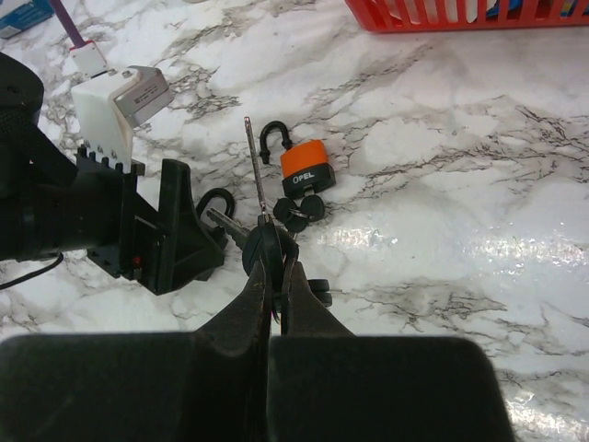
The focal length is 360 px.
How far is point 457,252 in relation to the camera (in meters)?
0.28

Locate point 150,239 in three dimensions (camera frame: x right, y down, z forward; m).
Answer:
(-0.108, 0.012, 0.265)

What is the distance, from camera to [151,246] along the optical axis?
0.872ft

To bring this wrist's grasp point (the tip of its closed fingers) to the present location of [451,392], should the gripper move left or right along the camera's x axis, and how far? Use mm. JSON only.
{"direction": "right", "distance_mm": 19}

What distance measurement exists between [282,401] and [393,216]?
28.5 centimetres

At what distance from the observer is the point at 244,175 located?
0.37 m

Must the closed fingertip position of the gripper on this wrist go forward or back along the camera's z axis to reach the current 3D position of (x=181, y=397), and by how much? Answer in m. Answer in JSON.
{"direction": "back", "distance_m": 0.115}

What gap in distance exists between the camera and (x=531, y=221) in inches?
10.41

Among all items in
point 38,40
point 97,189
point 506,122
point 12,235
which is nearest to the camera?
point 12,235

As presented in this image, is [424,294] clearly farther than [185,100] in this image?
No

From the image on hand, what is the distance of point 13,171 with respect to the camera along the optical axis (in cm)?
18.6

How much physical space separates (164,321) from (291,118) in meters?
0.25

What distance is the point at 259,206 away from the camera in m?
0.35

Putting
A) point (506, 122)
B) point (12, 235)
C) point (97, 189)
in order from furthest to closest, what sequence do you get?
1. point (506, 122)
2. point (97, 189)
3. point (12, 235)

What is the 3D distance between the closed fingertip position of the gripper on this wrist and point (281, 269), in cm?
1.5

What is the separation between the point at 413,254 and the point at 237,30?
0.30 m

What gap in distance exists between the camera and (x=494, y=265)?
0.27 metres

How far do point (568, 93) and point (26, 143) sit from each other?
0.35 metres

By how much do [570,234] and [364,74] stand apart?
211 millimetres

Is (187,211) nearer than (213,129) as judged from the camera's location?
Yes

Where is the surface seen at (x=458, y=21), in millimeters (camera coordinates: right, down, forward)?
(129, -161, 285)

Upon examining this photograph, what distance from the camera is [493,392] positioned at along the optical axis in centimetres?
3.1

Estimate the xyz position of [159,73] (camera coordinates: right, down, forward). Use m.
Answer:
(-0.094, -0.102, 0.245)

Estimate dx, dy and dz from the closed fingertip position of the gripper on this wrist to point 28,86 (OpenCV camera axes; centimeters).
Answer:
(-12.8, -8.8, 2.9)

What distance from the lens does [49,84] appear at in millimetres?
518

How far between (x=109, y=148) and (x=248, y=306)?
0.20m

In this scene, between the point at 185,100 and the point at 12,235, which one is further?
the point at 185,100
